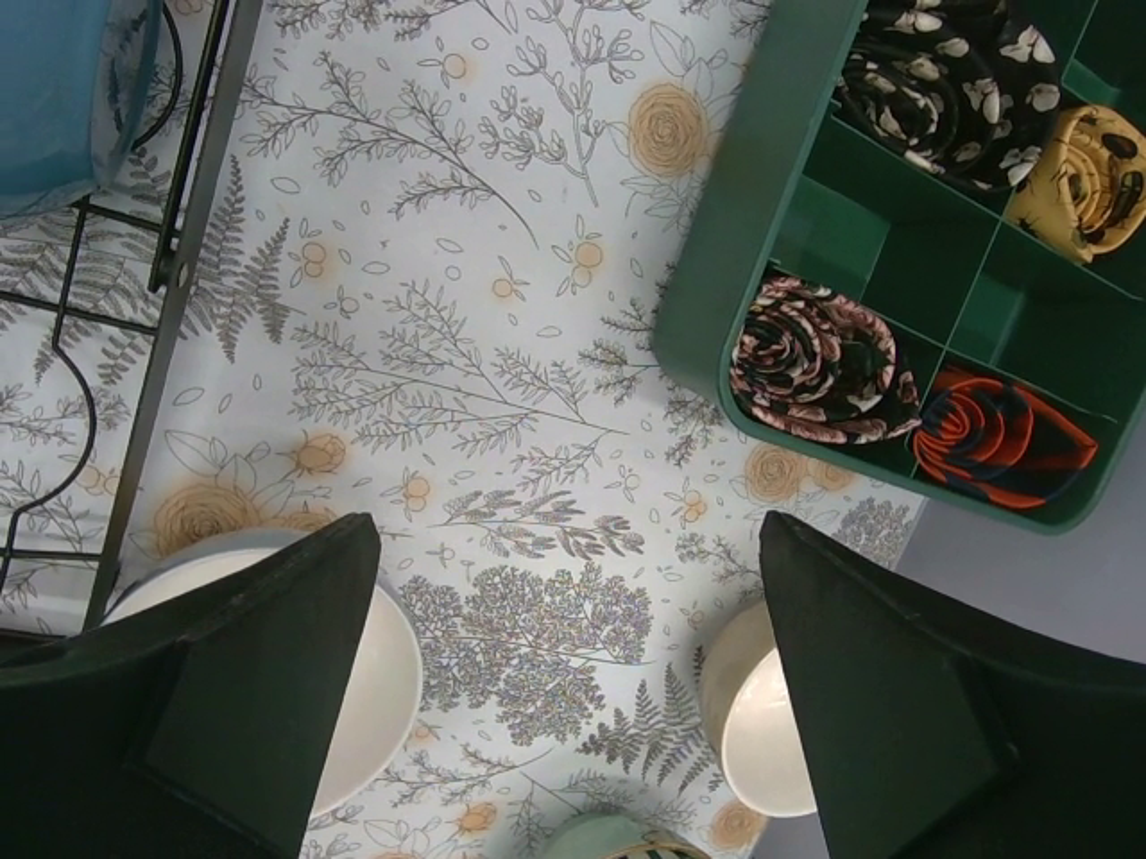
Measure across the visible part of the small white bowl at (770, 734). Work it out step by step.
True size: about 9.9 cm
Edge pixels: (725, 627), (773, 817)
Size in the image = sqrt((773 - 725)^2 + (817 - 627)^2) = 196 px
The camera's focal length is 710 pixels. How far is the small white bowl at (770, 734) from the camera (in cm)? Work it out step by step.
Depth = focal length * true size / size in the image = 710 * 9.9 / 196 = 35.9 cm
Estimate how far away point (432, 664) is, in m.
0.346
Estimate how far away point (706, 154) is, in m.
0.323
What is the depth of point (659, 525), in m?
0.367
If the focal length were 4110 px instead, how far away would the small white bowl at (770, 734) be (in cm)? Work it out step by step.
Depth = focal length * true size / size in the image = 4110 * 9.9 / 196 = 207.6 cm
